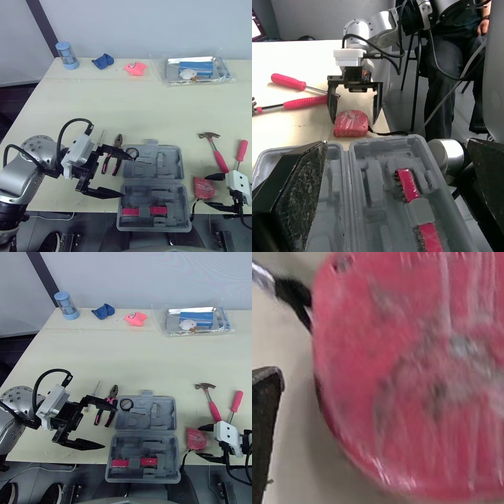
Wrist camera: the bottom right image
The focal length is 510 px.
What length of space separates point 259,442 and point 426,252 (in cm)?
4.7

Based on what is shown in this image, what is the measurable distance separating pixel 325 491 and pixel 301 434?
1.3 centimetres

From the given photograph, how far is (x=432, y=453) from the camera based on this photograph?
0.082 metres

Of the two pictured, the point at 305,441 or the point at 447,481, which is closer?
the point at 447,481

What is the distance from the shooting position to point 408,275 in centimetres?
9.5

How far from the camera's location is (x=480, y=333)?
0.291 ft

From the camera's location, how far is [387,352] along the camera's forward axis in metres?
0.090

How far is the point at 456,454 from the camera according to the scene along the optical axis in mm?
82

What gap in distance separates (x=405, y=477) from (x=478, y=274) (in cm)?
4.0

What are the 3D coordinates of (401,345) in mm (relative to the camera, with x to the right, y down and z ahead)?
(4, -6, 90)

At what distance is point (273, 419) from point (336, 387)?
0.057 ft

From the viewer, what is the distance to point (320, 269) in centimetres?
9.8

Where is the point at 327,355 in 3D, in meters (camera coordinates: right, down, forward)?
(-0.009, -0.004, 0.092)

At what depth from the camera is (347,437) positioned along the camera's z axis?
0.086m

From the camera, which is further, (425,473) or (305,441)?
(305,441)

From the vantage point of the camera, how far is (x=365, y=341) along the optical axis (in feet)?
0.300

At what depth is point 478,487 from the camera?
80mm

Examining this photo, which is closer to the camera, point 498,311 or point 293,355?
point 498,311

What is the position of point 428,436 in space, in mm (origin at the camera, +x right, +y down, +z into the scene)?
(8, 10, 84)

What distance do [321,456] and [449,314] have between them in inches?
1.50
